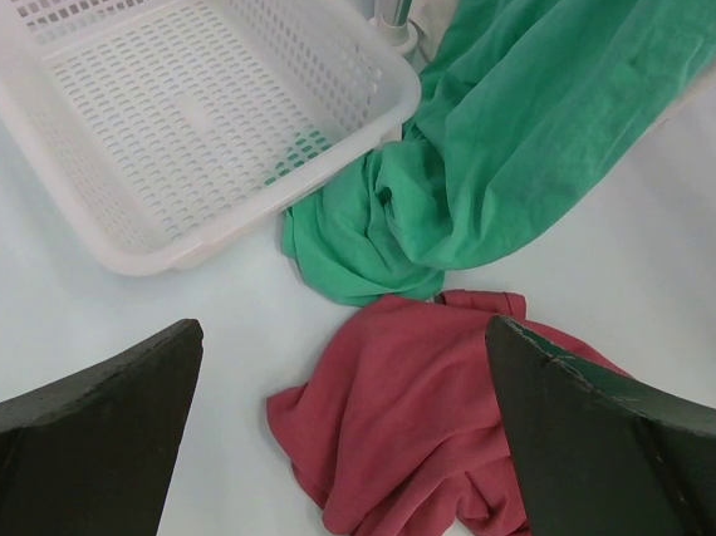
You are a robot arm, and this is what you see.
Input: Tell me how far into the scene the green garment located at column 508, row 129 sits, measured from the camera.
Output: 32.4 centimeters.
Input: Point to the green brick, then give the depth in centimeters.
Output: No green brick in this image.
